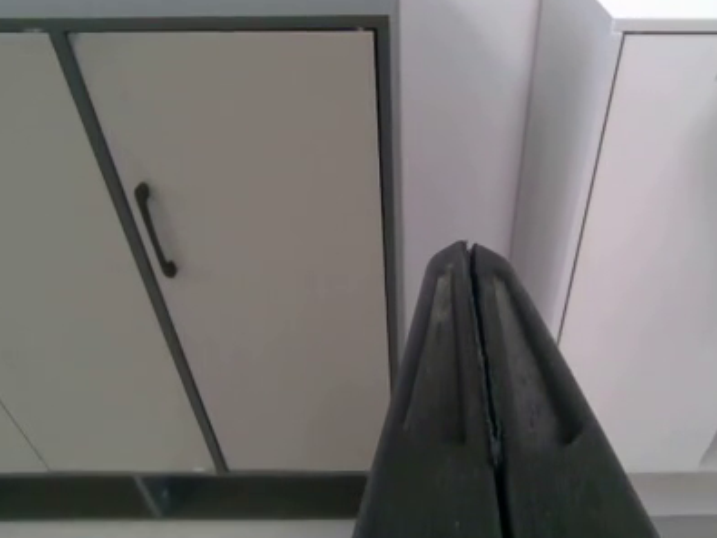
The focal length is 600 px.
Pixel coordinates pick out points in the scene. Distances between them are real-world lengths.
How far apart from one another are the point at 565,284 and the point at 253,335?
0.338m

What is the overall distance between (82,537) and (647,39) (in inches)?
40.21

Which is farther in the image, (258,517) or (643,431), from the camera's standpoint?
(258,517)

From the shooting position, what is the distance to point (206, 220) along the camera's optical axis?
0.575 meters

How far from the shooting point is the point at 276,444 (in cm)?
80.6

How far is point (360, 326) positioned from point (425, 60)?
341mm

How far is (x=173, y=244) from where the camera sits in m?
0.598

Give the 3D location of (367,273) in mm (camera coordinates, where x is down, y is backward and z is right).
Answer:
(5, -598, 9)

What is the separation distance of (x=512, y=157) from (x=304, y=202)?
1.250 feet

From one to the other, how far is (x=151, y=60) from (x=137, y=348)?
34.1cm

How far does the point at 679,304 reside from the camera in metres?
0.605

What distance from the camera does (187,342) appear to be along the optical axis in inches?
27.11

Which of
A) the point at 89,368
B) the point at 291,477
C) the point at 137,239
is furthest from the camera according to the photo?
the point at 291,477

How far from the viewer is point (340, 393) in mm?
726

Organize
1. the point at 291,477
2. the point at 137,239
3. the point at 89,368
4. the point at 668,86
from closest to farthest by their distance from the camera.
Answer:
the point at 668,86
the point at 137,239
the point at 89,368
the point at 291,477

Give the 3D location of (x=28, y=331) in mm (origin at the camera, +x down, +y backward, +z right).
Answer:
(70, -701, -364)

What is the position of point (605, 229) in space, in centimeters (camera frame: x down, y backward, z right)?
(-3.7, -54.6, 23.1)

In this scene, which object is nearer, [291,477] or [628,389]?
[628,389]

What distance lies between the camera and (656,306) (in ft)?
1.989

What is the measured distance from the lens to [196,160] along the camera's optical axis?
1.758 ft

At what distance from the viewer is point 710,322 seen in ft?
2.034

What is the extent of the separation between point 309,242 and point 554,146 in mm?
272
